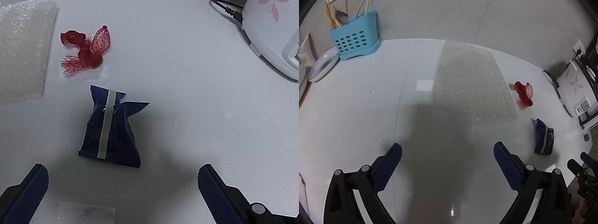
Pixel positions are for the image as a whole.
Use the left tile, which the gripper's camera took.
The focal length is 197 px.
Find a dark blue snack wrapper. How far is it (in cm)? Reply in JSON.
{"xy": [111, 129], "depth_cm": 20.9}
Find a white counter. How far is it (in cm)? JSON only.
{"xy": [184, 104], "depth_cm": 25.3}
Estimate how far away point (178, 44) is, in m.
0.309
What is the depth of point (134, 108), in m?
0.215
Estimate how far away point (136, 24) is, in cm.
32.9
